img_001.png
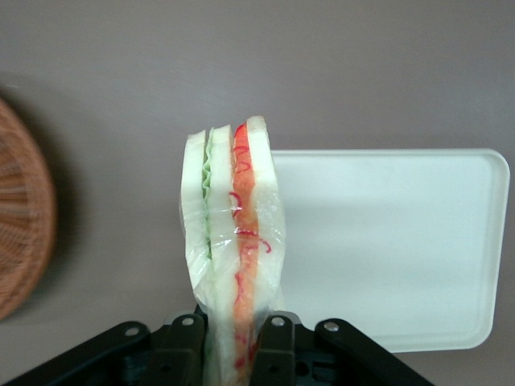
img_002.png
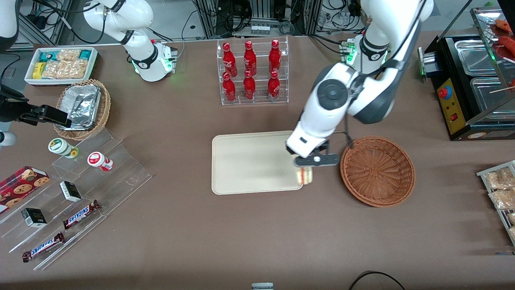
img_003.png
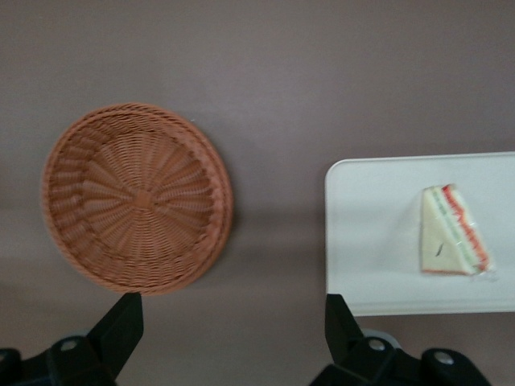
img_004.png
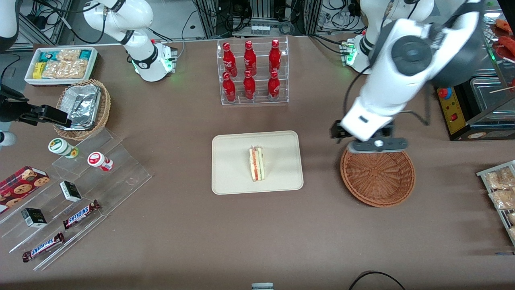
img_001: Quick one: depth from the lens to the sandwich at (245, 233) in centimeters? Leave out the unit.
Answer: 13.8
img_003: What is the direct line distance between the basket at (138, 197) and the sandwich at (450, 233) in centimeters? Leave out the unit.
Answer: 51.4
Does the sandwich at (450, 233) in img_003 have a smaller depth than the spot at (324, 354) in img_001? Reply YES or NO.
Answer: NO
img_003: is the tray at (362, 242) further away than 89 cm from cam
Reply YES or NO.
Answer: NO
